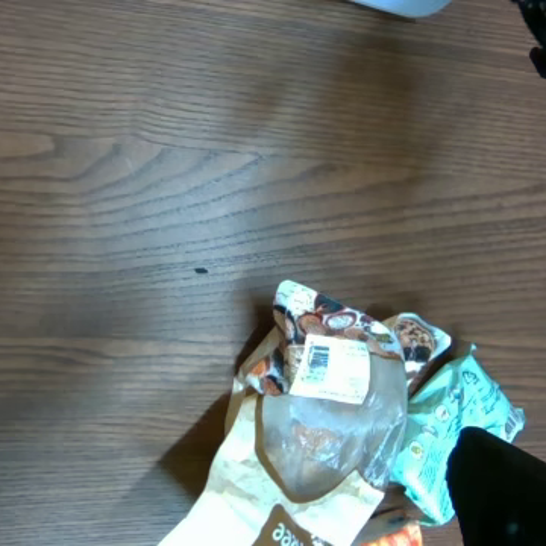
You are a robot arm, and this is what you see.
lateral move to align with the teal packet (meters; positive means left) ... -0.177
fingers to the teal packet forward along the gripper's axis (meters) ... 0.203
